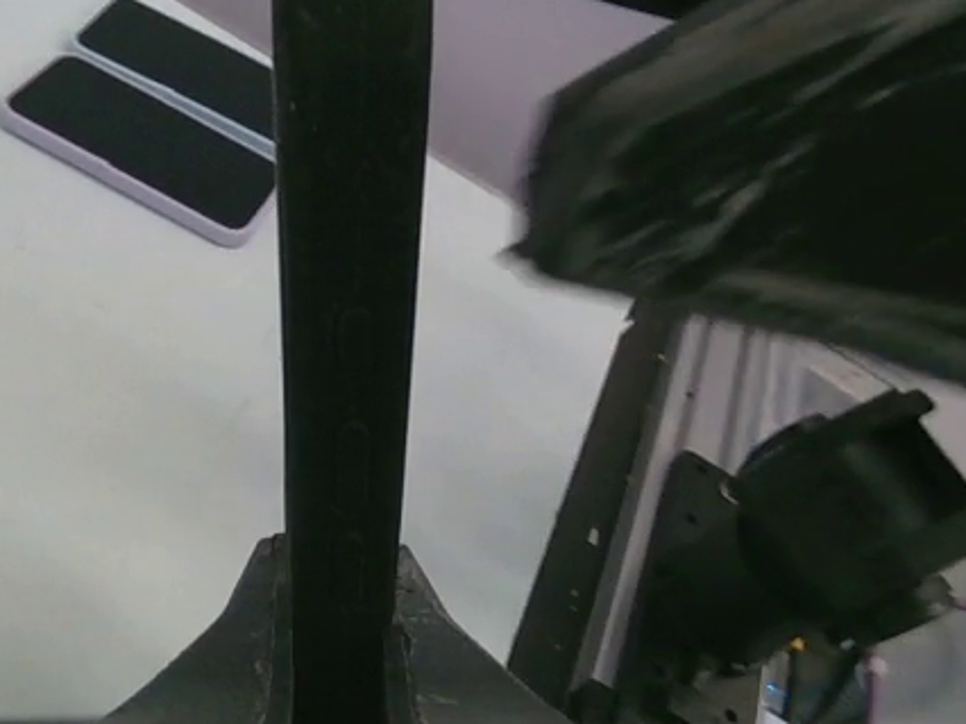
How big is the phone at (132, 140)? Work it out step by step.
True size ≈ 14.7 cm
Edge pixels: (27, 84), (265, 212)
Size in the image = √((265 - 27)² + (212 - 84)²) = 270 px
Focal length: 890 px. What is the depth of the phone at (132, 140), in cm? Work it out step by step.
Distance = focal length · true size / size in the image = 890 · 14.7 / 270 = 48.5 cm
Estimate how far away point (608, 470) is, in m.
0.500
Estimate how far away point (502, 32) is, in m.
0.599
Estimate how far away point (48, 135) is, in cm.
46.8
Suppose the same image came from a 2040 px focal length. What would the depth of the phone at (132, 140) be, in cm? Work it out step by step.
Distance = focal length · true size / size in the image = 2040 · 14.7 / 270 = 111.1 cm
